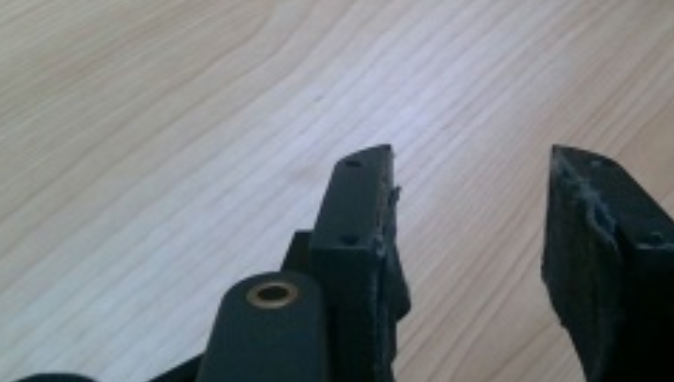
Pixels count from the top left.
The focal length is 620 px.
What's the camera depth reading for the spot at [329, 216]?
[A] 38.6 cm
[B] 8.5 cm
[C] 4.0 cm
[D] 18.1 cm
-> B
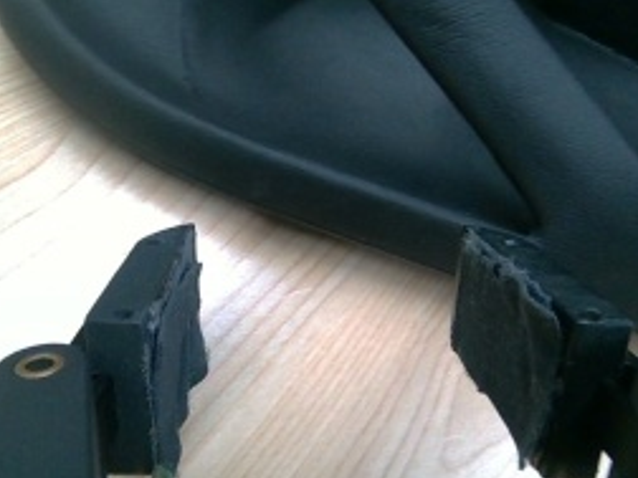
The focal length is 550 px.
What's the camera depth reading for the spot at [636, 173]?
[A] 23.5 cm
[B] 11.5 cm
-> B
